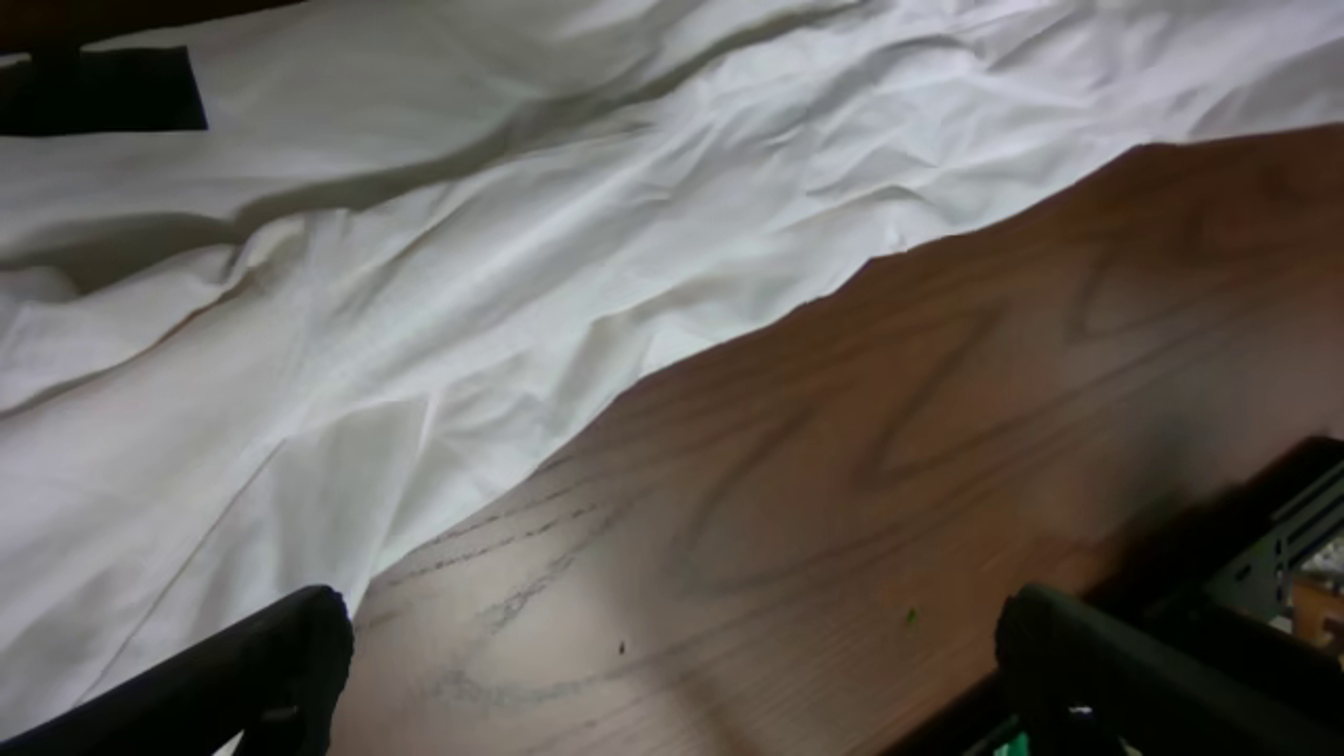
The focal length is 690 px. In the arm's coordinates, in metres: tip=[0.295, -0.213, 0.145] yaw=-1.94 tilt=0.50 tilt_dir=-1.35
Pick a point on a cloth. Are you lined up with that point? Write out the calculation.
Cloth: pixel (421, 274)
Going straight down, the gripper lands at: (497, 413)
Error right in the image ≈ -0.022 m
Error up in the image ≈ 0.045 m
Image right, in the arm's axes = (cos(yaw), sin(yaw)) = (cos(-1.94), sin(-1.94)) = (-0.361, -0.933)
Image up, in the arm's axes = (-sin(yaw), cos(yaw)) = (0.933, -0.361)
Move = error right × image right + error up × image up = -0.022 × (-0.361, -0.933) + 0.045 × (0.933, -0.361) = (0.050, 0.004) m
New position = tip + move = (0.295, -0.213) + (0.050, 0.004) = (0.345, -0.209) m
Distance to move = √(0.050² + 0.004²) = 0.050 m
Lined up (within 0.02 m)? 0.050 ≥ 0.02, so no
